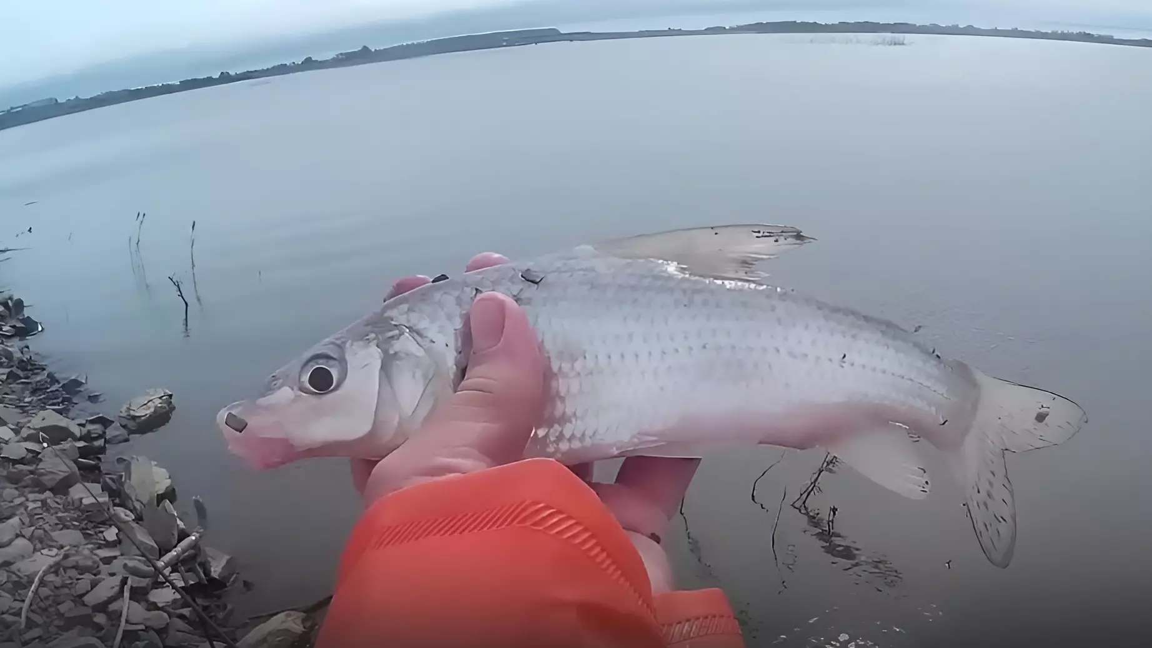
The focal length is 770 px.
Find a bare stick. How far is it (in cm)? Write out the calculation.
Location: (37, 587)
Opposite edges: (20, 628), (61, 552)
Size in the image = sqrt((61 - 20)^2 + (628 - 552)^2) = 86 px
Physical size ≈ 17.0 cm
Depth = focal length * physical size / size in the image = 770 * 17.0 / 86 = 152.2 cm
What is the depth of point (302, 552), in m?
1.96
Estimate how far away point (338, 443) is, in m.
1.39
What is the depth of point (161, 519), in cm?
191.4
